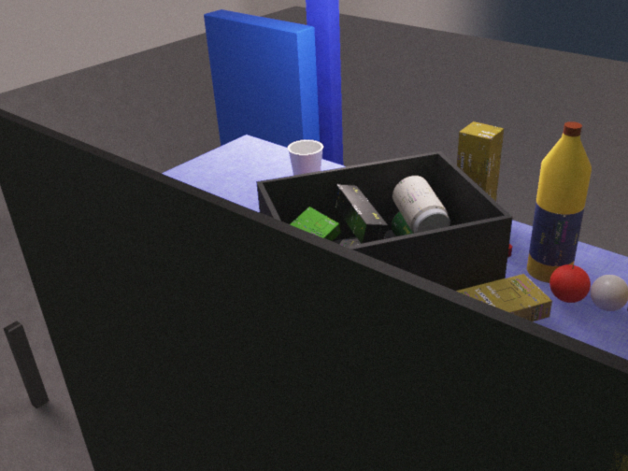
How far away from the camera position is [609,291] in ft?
3.810

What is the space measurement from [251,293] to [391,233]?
52.8 cm

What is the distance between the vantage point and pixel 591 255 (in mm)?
1355

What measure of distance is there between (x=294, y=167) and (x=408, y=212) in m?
0.418

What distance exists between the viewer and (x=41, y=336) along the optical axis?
269.6 centimetres

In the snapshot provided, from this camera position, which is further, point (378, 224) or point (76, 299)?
point (76, 299)

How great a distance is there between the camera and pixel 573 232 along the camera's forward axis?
48.14 inches

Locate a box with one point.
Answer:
(360, 214)

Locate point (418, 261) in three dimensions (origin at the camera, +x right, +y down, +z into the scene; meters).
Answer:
(0.182, 0.045, 1.160)

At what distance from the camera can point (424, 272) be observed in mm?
1177

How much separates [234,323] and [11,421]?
1597mm

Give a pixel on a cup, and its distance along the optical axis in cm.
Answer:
(306, 161), 158.7 cm

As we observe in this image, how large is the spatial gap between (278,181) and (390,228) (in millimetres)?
289

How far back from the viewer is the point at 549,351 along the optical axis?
27.22 inches

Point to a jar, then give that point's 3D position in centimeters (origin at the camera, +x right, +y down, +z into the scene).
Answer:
(420, 205), at (20.2, -5.8, 126.7)

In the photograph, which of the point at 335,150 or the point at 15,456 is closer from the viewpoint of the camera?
the point at 15,456

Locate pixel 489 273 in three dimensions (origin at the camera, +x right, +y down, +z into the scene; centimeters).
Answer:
(32.3, 7.0, 122.2)

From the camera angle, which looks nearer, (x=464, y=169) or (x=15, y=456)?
(x=464, y=169)

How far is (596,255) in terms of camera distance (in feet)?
4.441

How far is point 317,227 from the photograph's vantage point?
1.299m

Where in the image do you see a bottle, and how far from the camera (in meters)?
[559, 205], 1.193 meters
